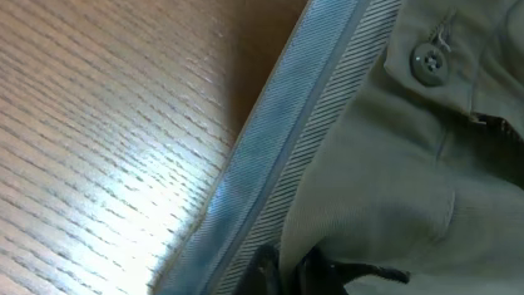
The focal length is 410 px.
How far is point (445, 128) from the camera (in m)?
0.150
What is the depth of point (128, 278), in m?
0.157
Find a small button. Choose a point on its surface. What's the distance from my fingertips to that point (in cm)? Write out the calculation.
Where the fingertips would meet: pixel (284, 265), depth ≈ 9.5 cm
Small button: pixel (429, 62), depth ≈ 14.4 cm
Ahead = object depth − fingertip depth = 14.4 − 9.5 = 4.9 cm
Right of the fingertips ≈ 5.1 cm
Down from the fingertips ≈ -5.5 cm
Straight-line distance = √(ahead² + right² + down²) = √(4.9² + 5.1² + (-5.5)²) = 9.0 cm
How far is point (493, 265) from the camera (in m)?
0.153
